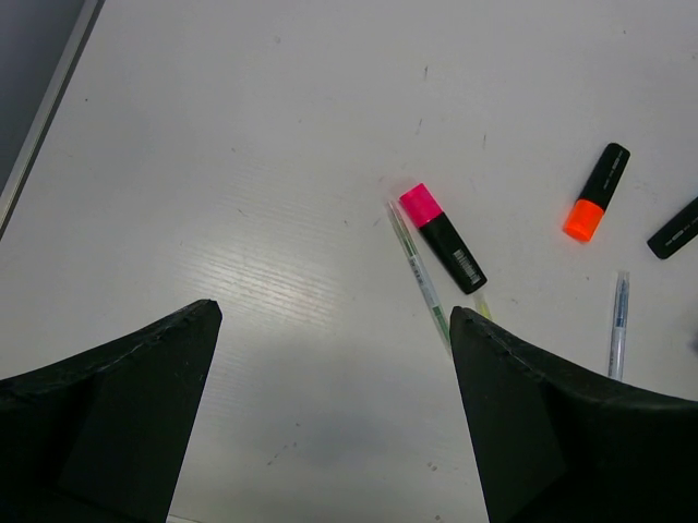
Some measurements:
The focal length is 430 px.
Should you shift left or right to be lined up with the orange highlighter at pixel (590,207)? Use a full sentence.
With the gripper as reference, the orange highlighter at pixel (590,207) sits to the right.

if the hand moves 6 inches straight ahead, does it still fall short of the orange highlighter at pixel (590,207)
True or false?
True.

